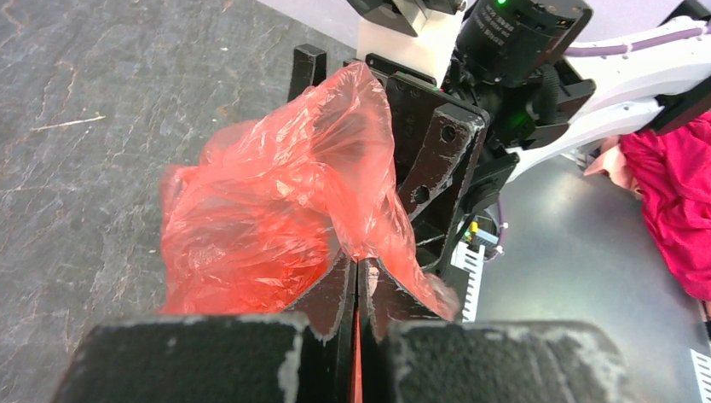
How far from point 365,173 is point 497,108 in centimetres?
17.9

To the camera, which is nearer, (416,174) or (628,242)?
(416,174)

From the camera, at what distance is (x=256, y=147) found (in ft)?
0.503

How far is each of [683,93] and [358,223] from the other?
443 millimetres

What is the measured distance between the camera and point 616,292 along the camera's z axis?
1.738ft

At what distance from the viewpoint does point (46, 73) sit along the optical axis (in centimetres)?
44.6

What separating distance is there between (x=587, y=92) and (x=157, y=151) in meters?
0.445

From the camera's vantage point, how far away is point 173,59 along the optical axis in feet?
1.692

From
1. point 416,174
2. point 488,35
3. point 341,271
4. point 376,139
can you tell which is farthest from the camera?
point 488,35

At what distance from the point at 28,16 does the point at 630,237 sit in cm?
93.9

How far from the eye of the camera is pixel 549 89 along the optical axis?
0.880 feet

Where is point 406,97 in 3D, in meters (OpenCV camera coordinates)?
(0.027, -0.055, 0.195)

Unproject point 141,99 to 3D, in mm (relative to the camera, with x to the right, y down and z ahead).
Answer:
(-269, -128, 465)

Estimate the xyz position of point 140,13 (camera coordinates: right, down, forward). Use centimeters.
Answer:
(-31.6, -27.6, 54.3)

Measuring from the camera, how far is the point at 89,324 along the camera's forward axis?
327 millimetres

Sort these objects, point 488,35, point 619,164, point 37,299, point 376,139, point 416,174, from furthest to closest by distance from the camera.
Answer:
point 619,164 → point 37,299 → point 488,35 → point 416,174 → point 376,139

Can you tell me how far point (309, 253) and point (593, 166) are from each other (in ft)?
2.216

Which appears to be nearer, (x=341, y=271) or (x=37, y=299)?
(x=341, y=271)

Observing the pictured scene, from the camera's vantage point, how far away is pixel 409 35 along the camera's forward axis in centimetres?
19.3

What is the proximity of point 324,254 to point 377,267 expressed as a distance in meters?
0.039

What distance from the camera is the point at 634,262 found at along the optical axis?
57.5cm

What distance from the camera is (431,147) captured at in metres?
0.178

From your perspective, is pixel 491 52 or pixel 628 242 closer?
pixel 491 52
